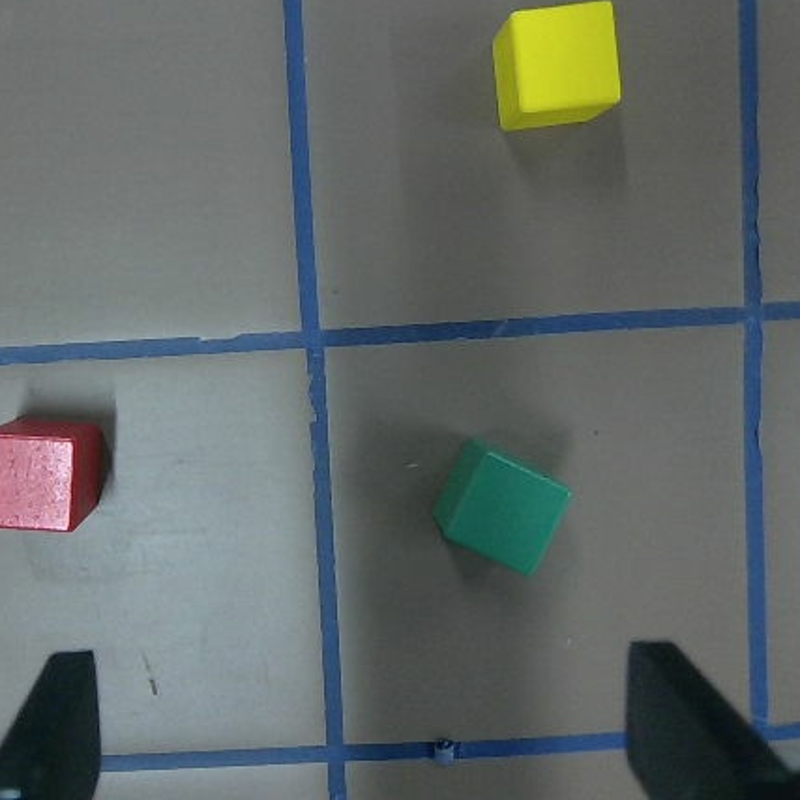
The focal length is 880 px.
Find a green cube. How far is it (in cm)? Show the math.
Pixel: (501, 508)
Edge pixels: (448, 483), (554, 531)
Size in the image = sqrt((554 - 448)**2 + (531 - 483)**2) = 116 px
Physical size ~ 5.8 cm
Depth = focal length * physical size / size in the image = 880 * 5.8 / 116 = 44.0 cm
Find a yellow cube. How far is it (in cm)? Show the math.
Pixel: (555, 51)
Edge pixels: (495, 73), (616, 57)
Size in the image = sqrt((616 - 495)**2 + (73 - 57)**2) = 122 px
Physical size ~ 5.9 cm
Depth = focal length * physical size / size in the image = 880 * 5.9 / 122 = 42.6 cm
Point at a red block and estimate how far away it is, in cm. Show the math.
Pixel: (44, 473)
Edge pixels: (40, 530), (46, 419)
Size in the image = sqrt((46 - 40)**2 + (530 - 419)**2) = 111 px
Physical size ~ 5.8 cm
Depth = focal length * physical size / size in the image = 880 * 5.8 / 111 = 46.0 cm
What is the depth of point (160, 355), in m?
0.488
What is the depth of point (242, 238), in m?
0.479
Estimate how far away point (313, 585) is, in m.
0.503
